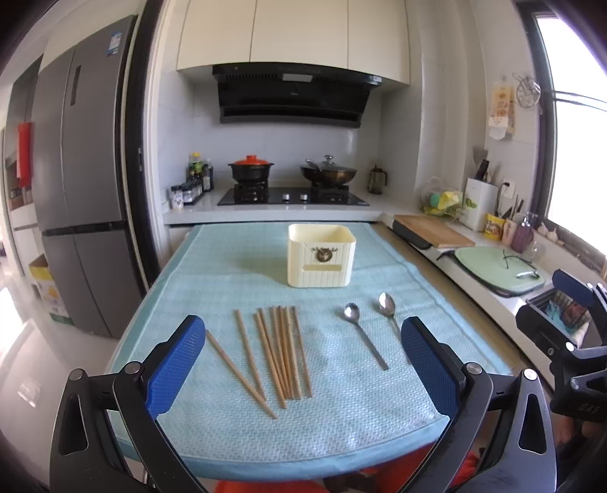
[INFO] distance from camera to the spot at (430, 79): 34 in
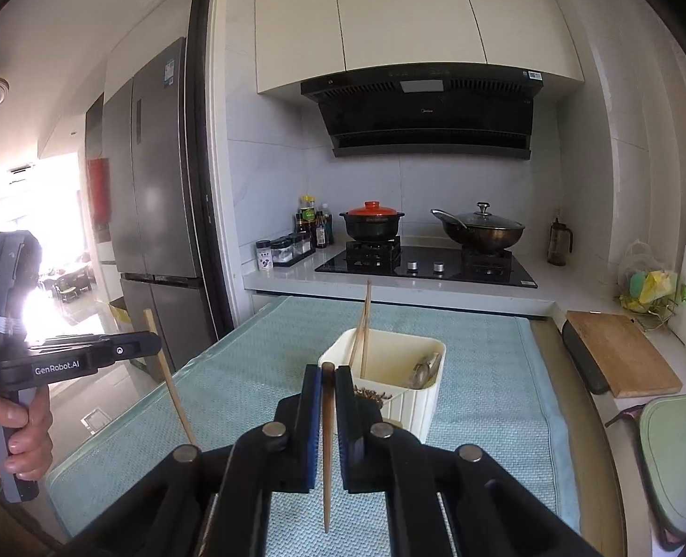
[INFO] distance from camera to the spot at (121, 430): 14 in
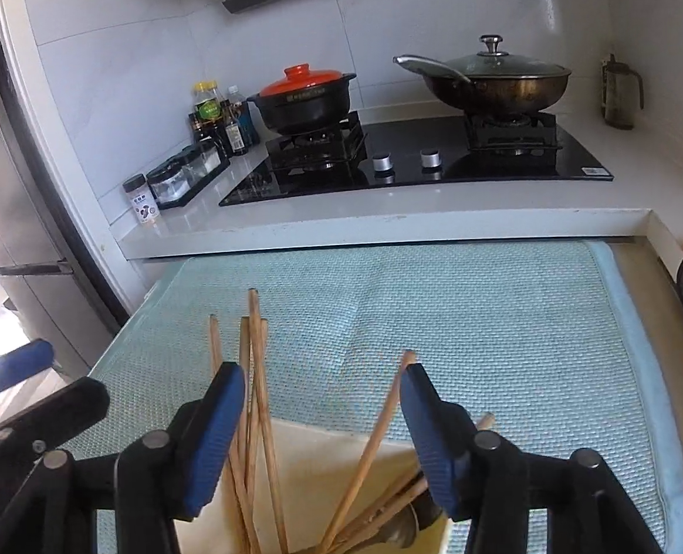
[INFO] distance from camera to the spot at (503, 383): 13 in
